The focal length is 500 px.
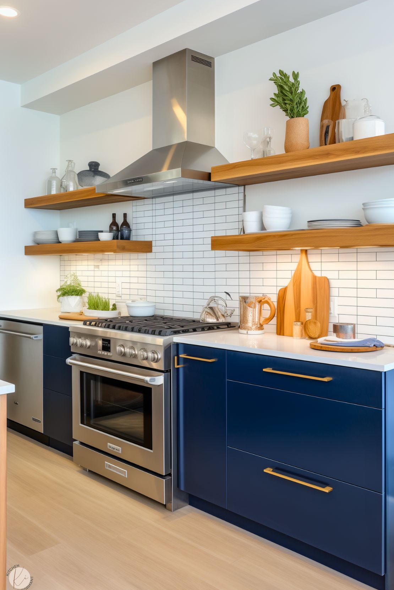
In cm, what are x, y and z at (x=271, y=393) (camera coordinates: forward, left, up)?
(239, -35, -47)

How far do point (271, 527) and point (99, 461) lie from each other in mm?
1281

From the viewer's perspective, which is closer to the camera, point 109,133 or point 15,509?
point 15,509

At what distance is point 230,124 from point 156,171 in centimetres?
63

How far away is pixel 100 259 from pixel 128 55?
5.66 feet

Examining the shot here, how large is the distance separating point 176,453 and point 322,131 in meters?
1.94

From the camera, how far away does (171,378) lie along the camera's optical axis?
9.28ft

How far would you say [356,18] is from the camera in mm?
2666

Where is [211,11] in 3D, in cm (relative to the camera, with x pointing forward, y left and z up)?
(289, -8, 164)

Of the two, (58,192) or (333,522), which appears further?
(58,192)

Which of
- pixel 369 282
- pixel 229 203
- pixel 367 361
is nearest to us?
pixel 367 361

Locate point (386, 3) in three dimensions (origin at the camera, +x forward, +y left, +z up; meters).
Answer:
(2.54, -0.97, 1.48)

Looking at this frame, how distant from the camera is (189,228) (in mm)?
3634

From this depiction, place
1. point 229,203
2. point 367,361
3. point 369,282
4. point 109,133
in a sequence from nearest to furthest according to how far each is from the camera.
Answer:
point 367,361
point 369,282
point 229,203
point 109,133

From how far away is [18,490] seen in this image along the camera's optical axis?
3.09m

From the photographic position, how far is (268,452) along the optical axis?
7.90ft

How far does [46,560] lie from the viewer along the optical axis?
92.4 inches

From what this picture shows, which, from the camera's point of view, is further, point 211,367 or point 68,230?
point 68,230

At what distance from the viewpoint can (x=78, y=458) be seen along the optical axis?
3422 millimetres

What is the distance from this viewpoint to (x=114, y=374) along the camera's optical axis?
10.2ft

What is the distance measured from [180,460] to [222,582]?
764 mm

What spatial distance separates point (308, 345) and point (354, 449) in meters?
0.59

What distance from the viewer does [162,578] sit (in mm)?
2210
